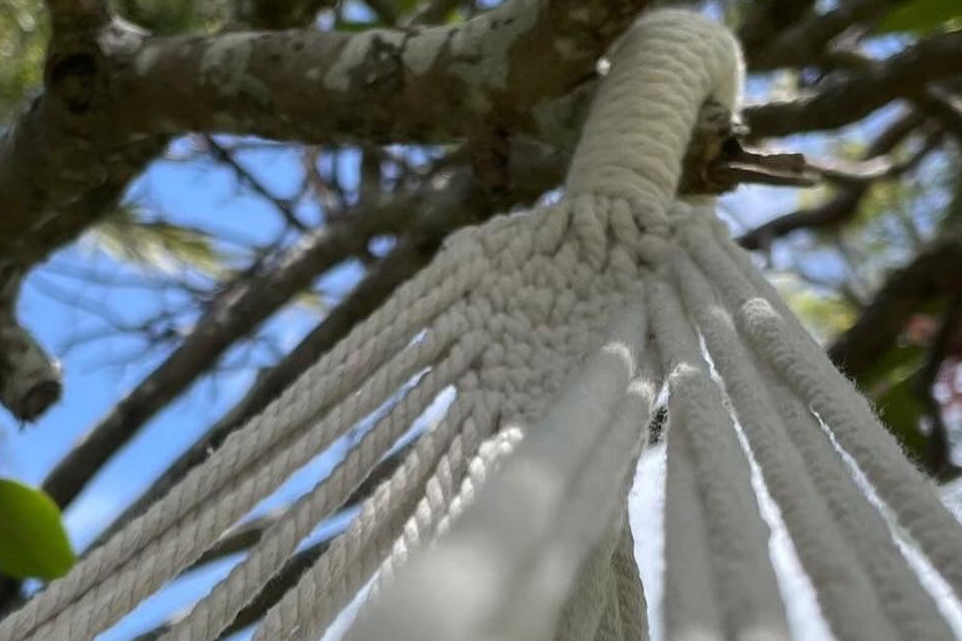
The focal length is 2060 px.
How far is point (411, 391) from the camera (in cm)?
78.8
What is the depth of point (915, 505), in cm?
66.7
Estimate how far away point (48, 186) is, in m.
1.025
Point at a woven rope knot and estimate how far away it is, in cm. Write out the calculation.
Pixel: (655, 107)
Edge pixels: (601, 195), (706, 17)
Size in pixels = sqrt((706 - 601)^2 + (195 - 17)^2) = 207 px
True size ≈ 8.4 cm
Distance from the camera = focal length * true size / size in pixels = 2060 * 8.4 / 207 = 83.6 cm
